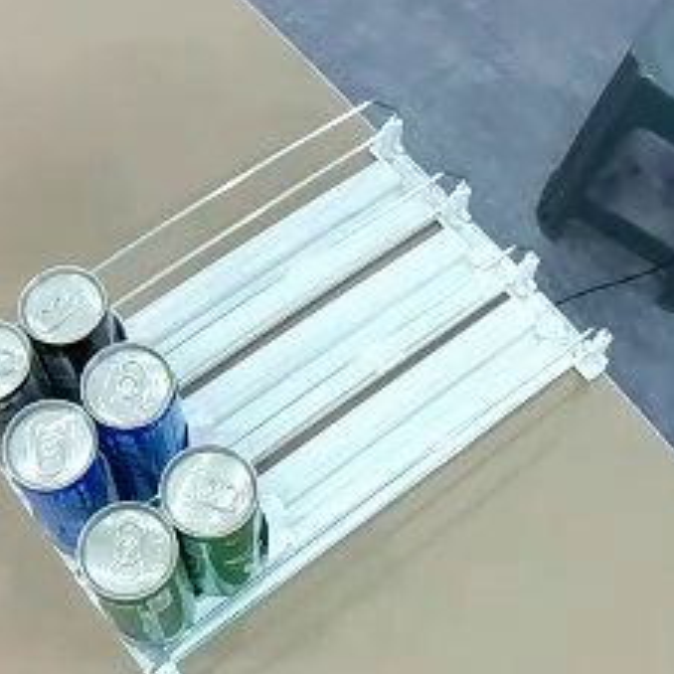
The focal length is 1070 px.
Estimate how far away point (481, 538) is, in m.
0.70
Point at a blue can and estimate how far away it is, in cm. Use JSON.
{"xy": [55, 463], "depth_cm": 54.6}
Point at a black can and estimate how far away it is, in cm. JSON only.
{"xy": [67, 320], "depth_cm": 59.3}
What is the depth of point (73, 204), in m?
0.77
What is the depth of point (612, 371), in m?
1.78
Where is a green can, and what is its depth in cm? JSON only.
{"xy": [207, 493], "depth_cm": 54.8}
